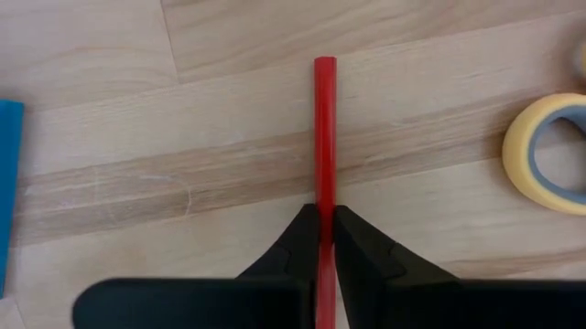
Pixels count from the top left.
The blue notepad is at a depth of 97 mm.
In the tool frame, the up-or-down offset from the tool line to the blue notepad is 39 mm up.
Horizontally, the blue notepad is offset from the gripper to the left.
